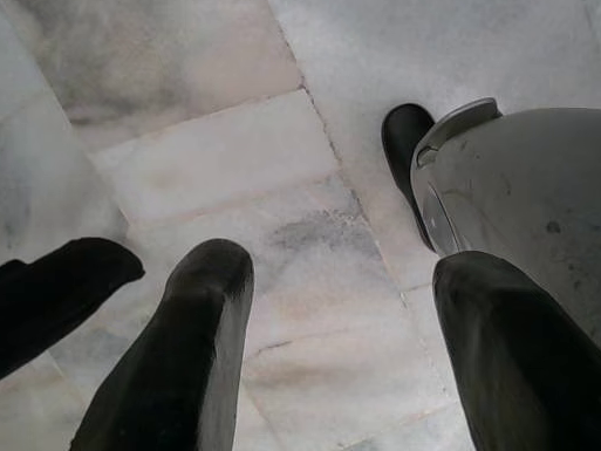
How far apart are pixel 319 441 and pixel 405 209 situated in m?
0.379

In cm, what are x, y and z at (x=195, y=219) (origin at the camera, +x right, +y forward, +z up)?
(-14.1, 64.5, 0.7)

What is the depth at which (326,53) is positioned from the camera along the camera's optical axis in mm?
575

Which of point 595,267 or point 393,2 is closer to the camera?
point 595,267

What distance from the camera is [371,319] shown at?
65.8cm

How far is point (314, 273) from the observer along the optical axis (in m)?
0.648

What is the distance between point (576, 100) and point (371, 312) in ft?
1.199

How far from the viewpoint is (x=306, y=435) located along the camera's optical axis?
0.717m

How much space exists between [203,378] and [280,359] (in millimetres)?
652

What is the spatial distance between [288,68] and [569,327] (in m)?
0.554

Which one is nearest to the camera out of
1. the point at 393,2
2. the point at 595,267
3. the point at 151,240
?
the point at 595,267

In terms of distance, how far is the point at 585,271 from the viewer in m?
0.106

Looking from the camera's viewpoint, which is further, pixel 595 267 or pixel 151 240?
pixel 151 240

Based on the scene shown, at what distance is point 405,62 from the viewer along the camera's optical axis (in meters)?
0.569

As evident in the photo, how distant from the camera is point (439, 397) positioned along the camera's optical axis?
680mm

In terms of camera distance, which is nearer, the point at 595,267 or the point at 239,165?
the point at 595,267

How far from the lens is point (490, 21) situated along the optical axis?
547 mm

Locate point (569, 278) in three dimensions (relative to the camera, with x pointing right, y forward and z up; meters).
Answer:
(0.062, 0.109, -0.012)

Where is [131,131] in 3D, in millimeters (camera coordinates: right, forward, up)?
(-219, 630, 121)

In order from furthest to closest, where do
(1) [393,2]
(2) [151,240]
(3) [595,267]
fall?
(2) [151,240] > (1) [393,2] > (3) [595,267]

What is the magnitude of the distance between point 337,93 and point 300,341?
1.120 feet

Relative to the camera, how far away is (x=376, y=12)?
1.832 feet

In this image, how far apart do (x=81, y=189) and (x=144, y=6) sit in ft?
0.830
